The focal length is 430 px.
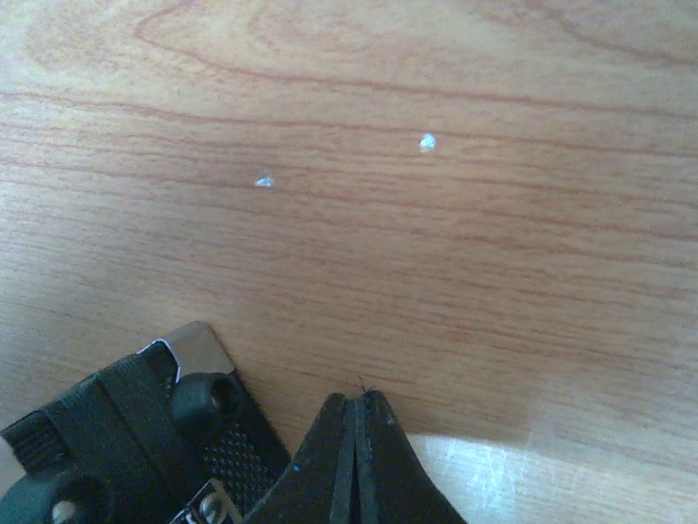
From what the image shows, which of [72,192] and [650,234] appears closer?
[650,234]

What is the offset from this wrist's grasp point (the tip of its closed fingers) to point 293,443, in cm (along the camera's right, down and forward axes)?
(-1.5, 1.1, 1.0)

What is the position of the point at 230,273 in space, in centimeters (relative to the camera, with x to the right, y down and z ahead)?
(-2.8, 0.3, 10.0)

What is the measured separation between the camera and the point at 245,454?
3.65 inches

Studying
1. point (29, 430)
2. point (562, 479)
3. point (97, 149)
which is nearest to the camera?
point (29, 430)

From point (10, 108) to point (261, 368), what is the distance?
0.096 metres

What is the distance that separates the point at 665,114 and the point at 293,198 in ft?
0.215

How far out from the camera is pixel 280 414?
0.345 feet

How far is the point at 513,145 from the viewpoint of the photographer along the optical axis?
0.238 ft

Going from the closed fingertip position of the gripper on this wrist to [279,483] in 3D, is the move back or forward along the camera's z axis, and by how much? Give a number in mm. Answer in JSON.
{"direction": "back", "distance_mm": 39}

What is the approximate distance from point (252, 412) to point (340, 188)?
0.191 feet

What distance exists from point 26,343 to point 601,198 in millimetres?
166

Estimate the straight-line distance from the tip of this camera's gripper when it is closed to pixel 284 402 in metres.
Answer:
0.019

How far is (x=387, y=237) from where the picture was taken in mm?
85

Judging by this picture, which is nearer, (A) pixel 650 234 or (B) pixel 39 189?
(A) pixel 650 234

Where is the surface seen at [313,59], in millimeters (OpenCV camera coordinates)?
(-7, -38, 81)

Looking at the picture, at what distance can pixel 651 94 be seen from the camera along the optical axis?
0.211ft

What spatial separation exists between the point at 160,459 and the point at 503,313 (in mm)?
67

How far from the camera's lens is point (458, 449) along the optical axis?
0.296 feet

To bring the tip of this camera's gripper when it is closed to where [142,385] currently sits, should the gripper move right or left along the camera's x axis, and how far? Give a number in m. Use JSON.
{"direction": "left", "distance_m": 0.038}

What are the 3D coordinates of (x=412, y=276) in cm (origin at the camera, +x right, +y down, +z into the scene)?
(1.2, 0.3, 8.5)

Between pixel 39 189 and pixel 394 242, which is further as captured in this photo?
pixel 39 189

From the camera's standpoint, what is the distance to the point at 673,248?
0.223 feet

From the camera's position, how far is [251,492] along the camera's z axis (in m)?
0.089

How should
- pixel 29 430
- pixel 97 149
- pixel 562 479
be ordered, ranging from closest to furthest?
pixel 29 430 → pixel 562 479 → pixel 97 149

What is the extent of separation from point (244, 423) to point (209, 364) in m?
0.016

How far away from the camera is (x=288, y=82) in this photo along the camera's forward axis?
8.3 cm
